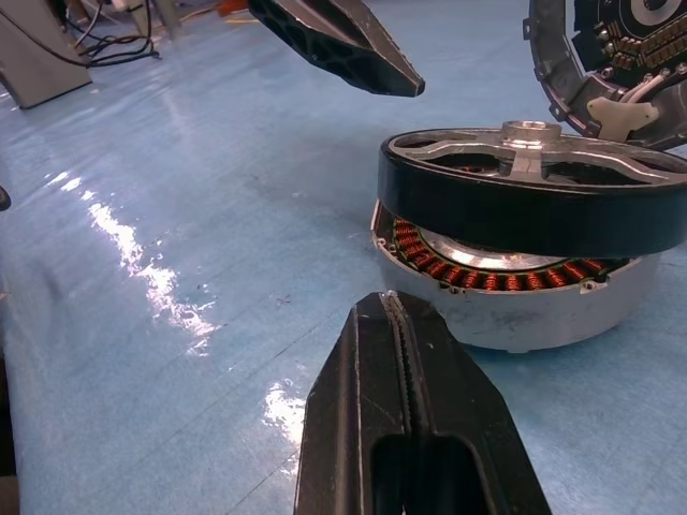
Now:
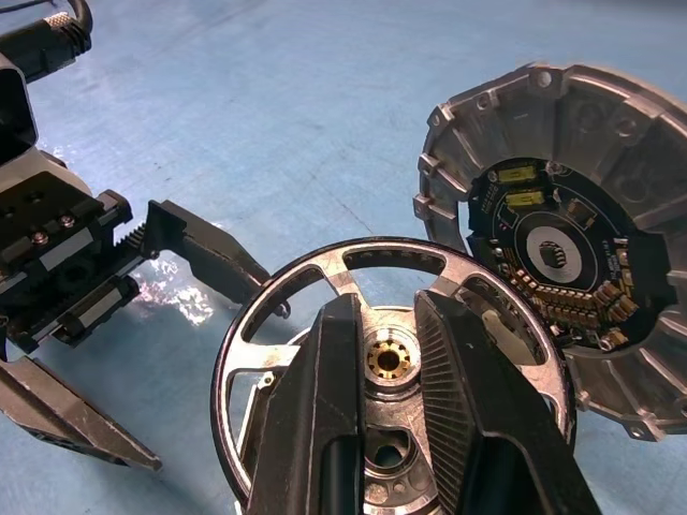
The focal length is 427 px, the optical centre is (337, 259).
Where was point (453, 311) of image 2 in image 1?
on the gripper
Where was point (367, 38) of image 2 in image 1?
[440, 33]
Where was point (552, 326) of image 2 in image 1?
[661, 70]
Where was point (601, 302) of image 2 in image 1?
on the gripper
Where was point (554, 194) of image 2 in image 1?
out of view
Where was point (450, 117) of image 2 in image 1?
out of view
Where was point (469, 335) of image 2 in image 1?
on the gripper
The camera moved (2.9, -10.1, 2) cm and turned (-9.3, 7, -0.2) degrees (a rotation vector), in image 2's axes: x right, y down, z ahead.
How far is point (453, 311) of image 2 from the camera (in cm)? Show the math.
Match in image 1: it moves with the camera, so can't triangulate
Estimated depth ≈ 8.6 cm
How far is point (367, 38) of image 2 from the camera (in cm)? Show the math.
Match in image 1: (440, 33)
Lens distortion: small
Without the rotation = (440, 33) rotated by (9.3, -7, 0.2) degrees = (395, -58)
Shift in y = -58 − 38 = -96 px
Pixels from centre = -58 − 259 = -317 px
Depth = (focal length × move down − pixels from centre × move ahead) ÷ shift = (427 × (-10.1) − (-317) × 2) ÷ (-96) = (-4312.7 − (-634)) ÷ (-96) = -3678.7 ÷ (-96) = 38.3 cm
